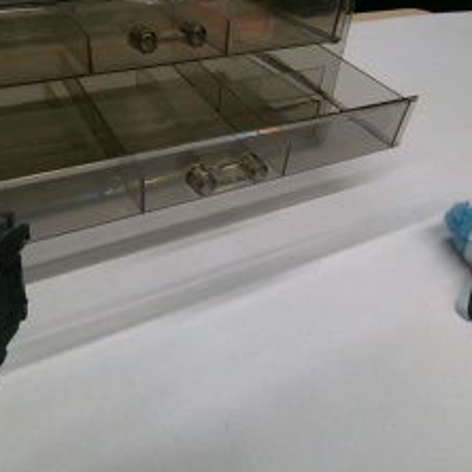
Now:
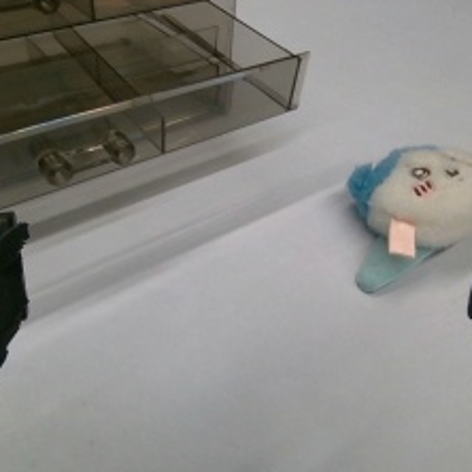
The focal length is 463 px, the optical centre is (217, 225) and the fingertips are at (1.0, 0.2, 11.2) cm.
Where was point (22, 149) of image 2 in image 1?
[172, 162]
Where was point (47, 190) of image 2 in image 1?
[189, 198]
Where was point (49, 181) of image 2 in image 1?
[196, 191]
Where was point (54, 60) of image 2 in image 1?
[170, 89]
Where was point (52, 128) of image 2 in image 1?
[204, 145]
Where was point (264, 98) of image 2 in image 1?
[367, 135]
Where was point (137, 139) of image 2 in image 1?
[265, 161]
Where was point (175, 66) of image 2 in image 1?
[276, 101]
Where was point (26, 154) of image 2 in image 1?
[176, 166]
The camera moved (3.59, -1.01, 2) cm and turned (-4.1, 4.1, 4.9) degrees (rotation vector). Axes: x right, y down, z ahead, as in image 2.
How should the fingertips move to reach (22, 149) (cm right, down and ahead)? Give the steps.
Match in image 1: (172, 162)
Lens distortion: small
Without the rotation = (172, 162) rotated by (4.1, -4.1, -4.9) degrees = (131, 133)
Parallax in x = 131 - 22 = 109 px
Pixels from centre = 131 - 217 = -86 px
Depth = (focal length * move right - pixels from centre * move ahead) / parallax = (463 * 3.59 - (-86) * 2) / 109 = (1662.17 - (-172)) / 109 = 1834.17 / 109 = 16.8 cm
Right of the camera = (x - centre x) * depth / focal length = (22 - 217) * 16.8 / 463 = -7.1 cm
Down from the camera = (y - centre y) * depth / focal length = (149 - 225) * 16.8 / 463 = -2.8 cm
From the fingertips = (right, down, depth) - fingertips = (-7.1, -2.8, 16.8) - (1.0, 0.2, 11.2) = (-8.1, -3.0, 5.6) cm
Is that point where the fingertips would close? no
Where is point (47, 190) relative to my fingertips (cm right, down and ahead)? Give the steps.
Match in image 1: (189, 198)
Lens distortion: small
Without the rotation = (189, 198) rotated by (4.1, -4.1, -4.9) degrees = (152, 168)
Parallax in x = 152 - 47 = 105 px
Pixels from centre = 152 - 217 = -65 px
Depth = (focal length * move right - pixels from centre * move ahead) / parallax = (463 * 3.59 - (-65) * 2) / 105 = (1662.17 - (-130)) / 105 = 1792.17 / 105 = 17.1 cm
Right of the camera = (x - centre x) * depth / focal length = (47 - 217) * 17.1 / 463 = -6.3 cm
Down from the camera = (y - centre y) * depth / focal length = (190 - 225) * 17.1 / 463 = -1.3 cm
From the fingertips = (right, down, depth) - fingertips = (-6.3, -1.3, 17.1) - (1.0, 0.2, 11.2) = (-7.3, -1.5, 5.9) cm
Is that point where the fingertips would close? no
